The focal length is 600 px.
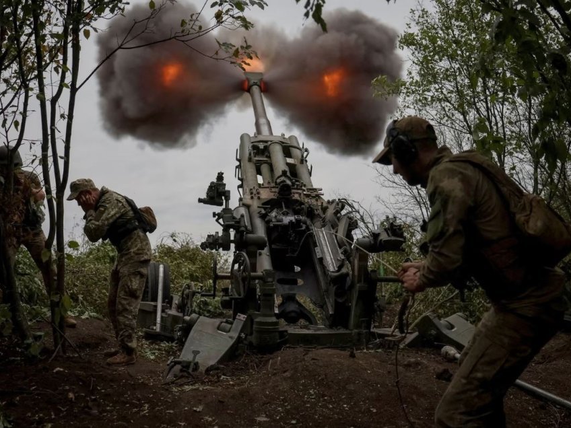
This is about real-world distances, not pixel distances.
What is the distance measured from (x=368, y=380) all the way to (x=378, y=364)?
0.65 m

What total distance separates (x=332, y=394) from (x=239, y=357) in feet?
6.15

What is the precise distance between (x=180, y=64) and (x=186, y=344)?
7.30m

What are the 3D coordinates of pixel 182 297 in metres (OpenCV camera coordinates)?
(-1.53, 1.24, 8.95)

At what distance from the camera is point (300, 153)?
10.5 m

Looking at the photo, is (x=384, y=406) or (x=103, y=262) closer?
(x=384, y=406)

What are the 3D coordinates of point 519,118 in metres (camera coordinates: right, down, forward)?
(4.11, -1.68, 10.57)

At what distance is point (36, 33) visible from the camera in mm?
4559

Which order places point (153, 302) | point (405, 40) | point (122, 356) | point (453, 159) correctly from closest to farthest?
1. point (453, 159)
2. point (122, 356)
3. point (153, 302)
4. point (405, 40)

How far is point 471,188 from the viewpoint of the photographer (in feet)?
9.50

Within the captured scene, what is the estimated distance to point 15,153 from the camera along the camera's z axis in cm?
494

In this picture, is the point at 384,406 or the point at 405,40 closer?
the point at 384,406

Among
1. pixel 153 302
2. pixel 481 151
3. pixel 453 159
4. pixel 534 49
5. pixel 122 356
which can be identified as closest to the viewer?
pixel 453 159

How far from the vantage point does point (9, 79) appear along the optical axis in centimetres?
503

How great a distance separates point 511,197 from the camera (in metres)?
2.97

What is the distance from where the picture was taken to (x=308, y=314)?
8.31m

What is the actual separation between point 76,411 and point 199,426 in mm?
868

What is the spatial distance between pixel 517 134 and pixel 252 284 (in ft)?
15.3

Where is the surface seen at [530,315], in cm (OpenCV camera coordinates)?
(118, 49, 290)

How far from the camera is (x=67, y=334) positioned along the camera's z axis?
7363 mm

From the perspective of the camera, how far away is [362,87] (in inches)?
508

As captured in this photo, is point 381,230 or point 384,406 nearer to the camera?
point 384,406

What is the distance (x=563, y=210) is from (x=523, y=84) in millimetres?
7165
